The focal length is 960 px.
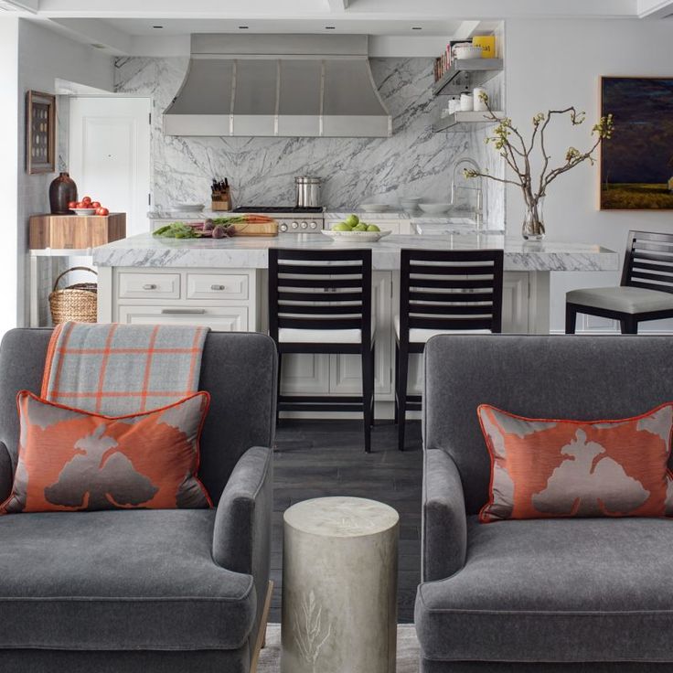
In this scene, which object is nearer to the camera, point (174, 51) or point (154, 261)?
point (154, 261)

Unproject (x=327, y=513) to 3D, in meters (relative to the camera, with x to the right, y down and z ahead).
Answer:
(-0.02, 0.42, 2.27)

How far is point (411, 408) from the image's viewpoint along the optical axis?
474cm

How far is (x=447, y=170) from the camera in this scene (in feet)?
28.9

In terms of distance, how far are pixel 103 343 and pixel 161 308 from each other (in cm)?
218

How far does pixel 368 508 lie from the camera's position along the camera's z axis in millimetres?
2314

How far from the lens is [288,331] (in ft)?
14.7

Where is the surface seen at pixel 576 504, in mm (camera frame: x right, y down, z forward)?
(569, 398, 2287)

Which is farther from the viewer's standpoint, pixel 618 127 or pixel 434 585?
pixel 618 127

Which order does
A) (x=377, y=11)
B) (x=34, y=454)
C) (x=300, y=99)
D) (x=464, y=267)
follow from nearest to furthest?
(x=34, y=454)
(x=464, y=267)
(x=377, y=11)
(x=300, y=99)

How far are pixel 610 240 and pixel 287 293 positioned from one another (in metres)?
3.61

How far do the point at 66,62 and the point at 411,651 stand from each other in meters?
6.57

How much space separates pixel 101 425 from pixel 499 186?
5.50m

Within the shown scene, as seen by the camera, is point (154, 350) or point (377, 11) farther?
point (377, 11)

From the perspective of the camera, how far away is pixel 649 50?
702 cm

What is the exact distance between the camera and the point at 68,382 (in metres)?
2.52

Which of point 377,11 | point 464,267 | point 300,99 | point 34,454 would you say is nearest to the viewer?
point 34,454

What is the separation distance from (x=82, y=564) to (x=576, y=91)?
19.8 ft

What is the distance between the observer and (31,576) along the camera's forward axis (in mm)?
1952

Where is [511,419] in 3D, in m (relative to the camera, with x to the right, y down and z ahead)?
(0.43, 0.20, 2.39)

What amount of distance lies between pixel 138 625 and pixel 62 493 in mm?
508

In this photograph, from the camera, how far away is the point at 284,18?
6.93m

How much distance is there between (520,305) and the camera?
15.7ft
